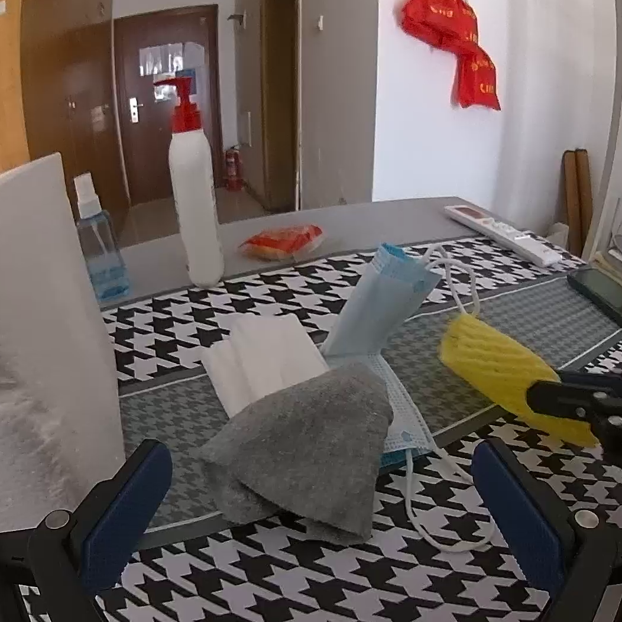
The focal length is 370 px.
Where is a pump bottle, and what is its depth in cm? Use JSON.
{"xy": [194, 190], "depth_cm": 27.9}
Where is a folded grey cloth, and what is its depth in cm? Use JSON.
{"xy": [307, 443], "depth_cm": 15.0}
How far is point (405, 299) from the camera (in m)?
0.20
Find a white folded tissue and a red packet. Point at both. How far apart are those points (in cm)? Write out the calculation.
White folded tissue: at (265, 356), depth: about 23.3 cm
Red packet: at (284, 239), depth: about 36.8 cm
Difference in the image plane: about 11.3 cm
Depth difference = 36.8 - 23.3 = 13.5 cm
Straight-line distance = sqrt(difference in the image plane^2 + depth difference^2) = sqrt(11.3^2 + 13.5^2) = 17.6 cm
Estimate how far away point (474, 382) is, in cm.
19.7
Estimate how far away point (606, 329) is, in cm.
28.3
